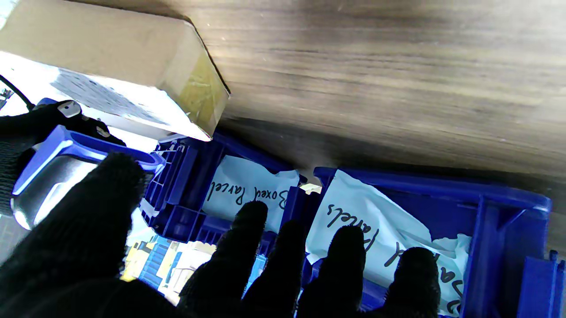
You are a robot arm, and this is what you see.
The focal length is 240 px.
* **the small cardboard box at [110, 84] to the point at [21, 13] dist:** 8.4 cm
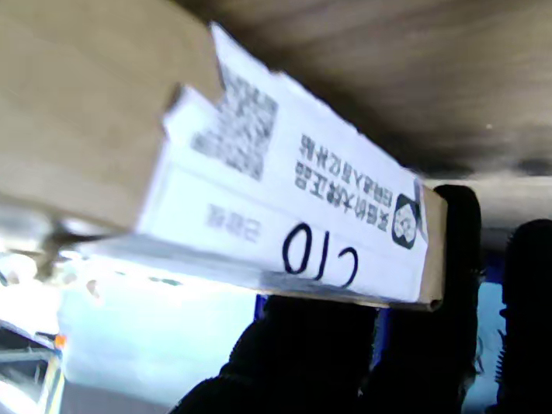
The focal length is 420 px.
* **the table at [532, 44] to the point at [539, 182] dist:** 6.9 cm
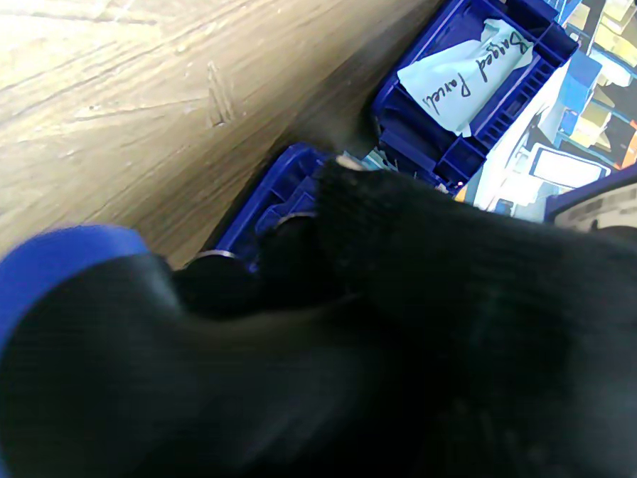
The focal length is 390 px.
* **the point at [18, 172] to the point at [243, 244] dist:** 18.0 cm
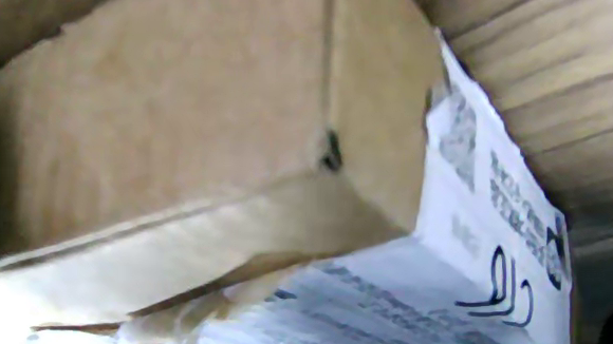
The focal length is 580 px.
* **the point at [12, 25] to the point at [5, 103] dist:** 1.0 cm
